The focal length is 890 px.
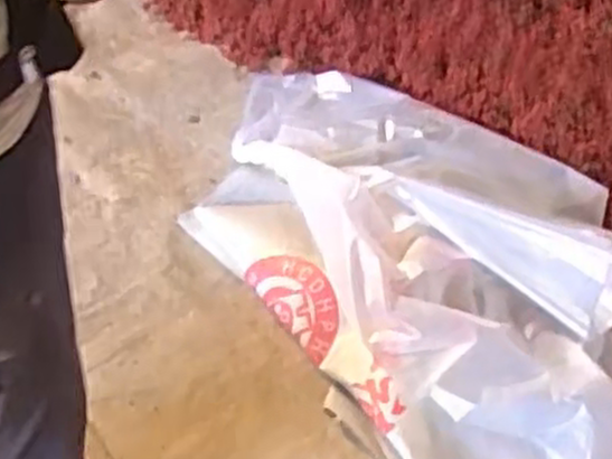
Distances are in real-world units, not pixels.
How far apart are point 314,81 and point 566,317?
0.82 meters

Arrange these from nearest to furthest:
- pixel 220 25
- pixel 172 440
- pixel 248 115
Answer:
pixel 172 440 → pixel 248 115 → pixel 220 25

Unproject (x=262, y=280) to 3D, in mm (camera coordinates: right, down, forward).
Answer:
(-80, 94, 1634)

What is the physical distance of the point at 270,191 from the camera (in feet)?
5.78

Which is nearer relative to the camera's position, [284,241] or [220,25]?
[284,241]

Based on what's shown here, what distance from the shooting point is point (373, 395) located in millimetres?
1443

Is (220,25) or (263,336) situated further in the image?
(220,25)

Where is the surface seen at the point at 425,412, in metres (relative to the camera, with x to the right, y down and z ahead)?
(0.189, 0.290, 1.408)

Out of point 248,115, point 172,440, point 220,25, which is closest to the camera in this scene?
point 172,440

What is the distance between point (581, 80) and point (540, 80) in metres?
0.08

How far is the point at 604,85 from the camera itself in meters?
1.81

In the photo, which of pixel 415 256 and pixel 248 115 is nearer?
pixel 415 256

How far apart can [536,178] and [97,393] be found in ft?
3.02

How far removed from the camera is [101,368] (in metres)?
1.56

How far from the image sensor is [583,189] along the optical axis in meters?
1.72

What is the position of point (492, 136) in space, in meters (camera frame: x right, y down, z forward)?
(0.380, -0.189, 1.825)

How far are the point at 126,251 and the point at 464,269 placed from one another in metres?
0.66

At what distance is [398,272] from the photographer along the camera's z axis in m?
1.55

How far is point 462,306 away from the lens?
5.038 ft

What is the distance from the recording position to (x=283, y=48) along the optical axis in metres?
2.08

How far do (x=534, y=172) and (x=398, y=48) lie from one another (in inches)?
18.33

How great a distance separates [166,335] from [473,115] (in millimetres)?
802

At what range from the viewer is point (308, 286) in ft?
5.20
